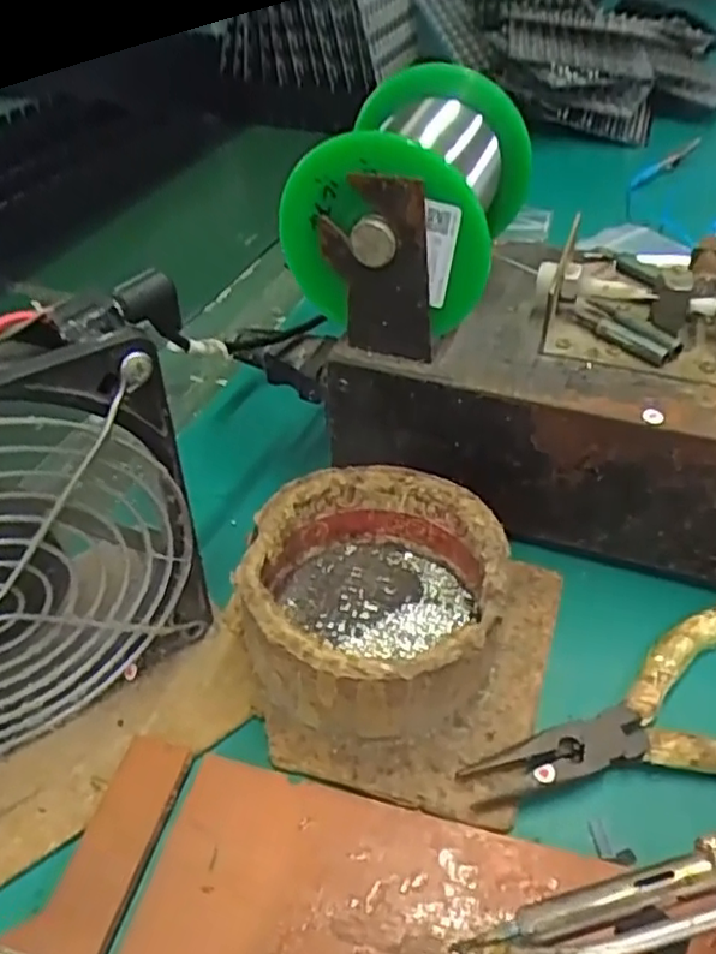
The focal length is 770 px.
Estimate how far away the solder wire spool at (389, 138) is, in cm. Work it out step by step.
Edges: (434, 62), (436, 336)
Real size ≈ 9.7 cm
Size in the image = sqrt((436 - 434)^2 + (336 - 62)^2) = 274 px
Distance = focal length * real size / size in the image = 770 * 9.7 / 274 = 27.3 cm
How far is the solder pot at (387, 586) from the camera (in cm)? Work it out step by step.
Edges: (232, 582), (507, 582)
Real size ≈ 8.9 cm
Size in the image = 507 - 232 = 275 px
Distance = focal length * real size / size in the image = 770 * 8.9 / 275 = 24.9 cm
